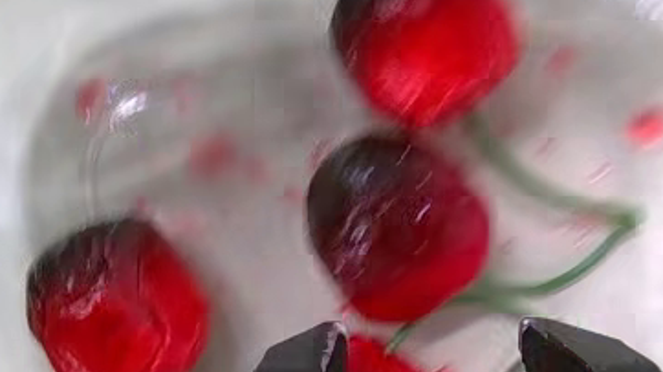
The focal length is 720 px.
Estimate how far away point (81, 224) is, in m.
0.133
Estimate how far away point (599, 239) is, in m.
0.126
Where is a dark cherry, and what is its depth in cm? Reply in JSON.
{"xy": [398, 224], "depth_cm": 11.3}
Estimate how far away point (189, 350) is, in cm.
12.7
